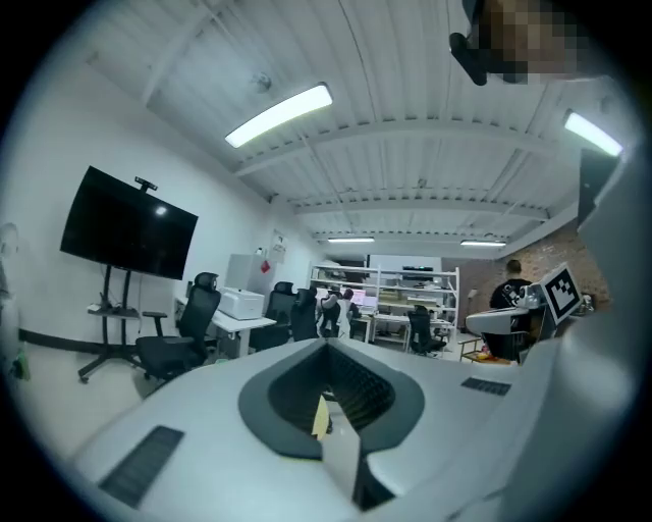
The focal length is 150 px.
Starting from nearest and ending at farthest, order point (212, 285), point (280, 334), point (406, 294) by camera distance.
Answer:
point (212, 285) → point (280, 334) → point (406, 294)

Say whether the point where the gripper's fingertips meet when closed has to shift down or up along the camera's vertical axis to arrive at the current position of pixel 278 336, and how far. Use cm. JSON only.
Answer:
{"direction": "down", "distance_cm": 127.7}

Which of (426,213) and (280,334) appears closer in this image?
(280,334)

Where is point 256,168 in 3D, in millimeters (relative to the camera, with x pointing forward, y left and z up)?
(3068, 1749, 2154)

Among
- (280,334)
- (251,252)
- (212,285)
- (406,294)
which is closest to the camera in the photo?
(212,285)

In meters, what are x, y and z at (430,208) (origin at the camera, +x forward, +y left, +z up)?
(3.641, -2.700, 1.425)

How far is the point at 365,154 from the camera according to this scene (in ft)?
8.778

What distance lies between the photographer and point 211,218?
9.111ft

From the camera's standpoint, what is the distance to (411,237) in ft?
20.374

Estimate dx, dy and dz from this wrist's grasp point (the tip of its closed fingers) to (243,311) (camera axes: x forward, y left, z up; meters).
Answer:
(1.694, 1.150, -0.613)

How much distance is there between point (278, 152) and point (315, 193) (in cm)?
178.6

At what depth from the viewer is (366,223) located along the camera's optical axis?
5998 millimetres

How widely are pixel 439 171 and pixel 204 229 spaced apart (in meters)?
5.115

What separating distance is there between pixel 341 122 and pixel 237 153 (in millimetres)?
2467

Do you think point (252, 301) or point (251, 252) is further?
point (251, 252)

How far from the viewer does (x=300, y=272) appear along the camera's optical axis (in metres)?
6.057

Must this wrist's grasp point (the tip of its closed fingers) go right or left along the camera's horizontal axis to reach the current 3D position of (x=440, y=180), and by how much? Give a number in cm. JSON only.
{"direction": "right", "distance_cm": 250.2}

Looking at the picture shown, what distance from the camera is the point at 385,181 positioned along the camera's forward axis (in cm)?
338.9

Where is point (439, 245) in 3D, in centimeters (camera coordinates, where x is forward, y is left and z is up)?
(608.9, -489.6, 70.4)

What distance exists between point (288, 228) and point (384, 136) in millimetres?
4150

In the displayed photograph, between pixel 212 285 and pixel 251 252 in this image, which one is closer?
pixel 212 285

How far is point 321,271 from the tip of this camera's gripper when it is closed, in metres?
7.262

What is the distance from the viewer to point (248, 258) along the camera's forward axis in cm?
291.8

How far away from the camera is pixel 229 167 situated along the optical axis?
303.8 cm

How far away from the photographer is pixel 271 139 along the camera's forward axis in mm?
2480

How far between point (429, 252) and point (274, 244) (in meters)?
6.469

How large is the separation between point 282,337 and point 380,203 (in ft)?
13.743
